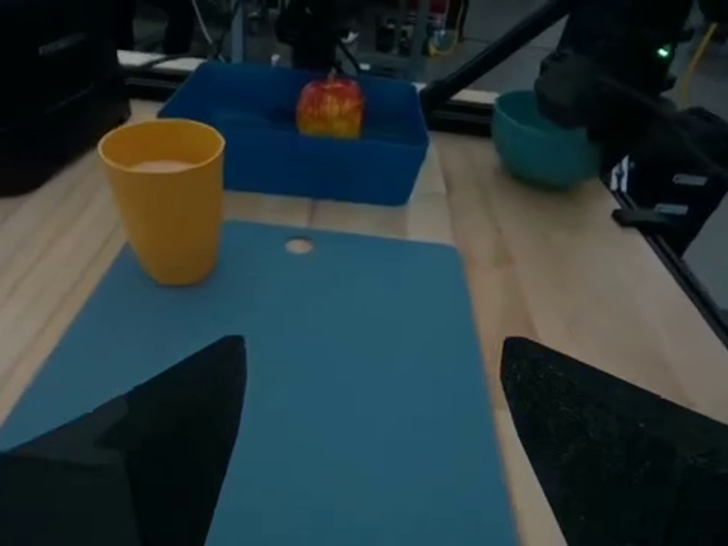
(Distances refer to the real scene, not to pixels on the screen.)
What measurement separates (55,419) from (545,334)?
0.335m

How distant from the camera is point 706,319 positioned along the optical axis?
1.382ft

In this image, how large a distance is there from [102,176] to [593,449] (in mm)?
506

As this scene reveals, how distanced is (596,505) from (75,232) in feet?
1.407

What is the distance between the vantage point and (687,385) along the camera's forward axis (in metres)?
0.359

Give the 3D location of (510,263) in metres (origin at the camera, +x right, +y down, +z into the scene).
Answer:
(0.131, -0.009, 0.448)

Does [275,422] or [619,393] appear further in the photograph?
[275,422]

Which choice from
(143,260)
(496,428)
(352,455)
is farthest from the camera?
(143,260)

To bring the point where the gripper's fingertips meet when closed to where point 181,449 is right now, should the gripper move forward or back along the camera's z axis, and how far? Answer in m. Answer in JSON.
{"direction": "back", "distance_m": 0.039}

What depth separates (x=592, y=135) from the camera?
492 millimetres

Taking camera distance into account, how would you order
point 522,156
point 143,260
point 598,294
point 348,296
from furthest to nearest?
point 522,156 > point 598,294 > point 348,296 > point 143,260

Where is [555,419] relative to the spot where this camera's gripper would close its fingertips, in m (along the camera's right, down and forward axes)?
(0.030, 0.006, -0.022)

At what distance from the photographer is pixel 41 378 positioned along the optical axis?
0.932ft

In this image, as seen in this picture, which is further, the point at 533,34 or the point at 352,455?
the point at 533,34

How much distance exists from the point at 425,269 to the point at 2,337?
31.4 centimetres

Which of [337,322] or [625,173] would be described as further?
[625,173]

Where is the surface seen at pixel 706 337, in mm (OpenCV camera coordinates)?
(273, 52, 404)

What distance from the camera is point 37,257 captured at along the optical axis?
369mm

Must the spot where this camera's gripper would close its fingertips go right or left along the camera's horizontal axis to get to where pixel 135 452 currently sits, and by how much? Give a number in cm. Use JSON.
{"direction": "left", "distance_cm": 3.2}

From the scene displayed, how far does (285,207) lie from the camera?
1.554ft

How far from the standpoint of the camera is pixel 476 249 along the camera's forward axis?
459 millimetres

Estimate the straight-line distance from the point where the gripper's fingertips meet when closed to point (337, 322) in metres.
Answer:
0.250

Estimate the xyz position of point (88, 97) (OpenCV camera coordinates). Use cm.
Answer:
(-28.8, -18.3, 49.8)

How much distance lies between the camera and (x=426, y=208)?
0.505 meters

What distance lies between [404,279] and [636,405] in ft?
1.092

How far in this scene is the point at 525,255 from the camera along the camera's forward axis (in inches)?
18.12

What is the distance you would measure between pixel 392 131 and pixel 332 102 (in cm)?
13.4
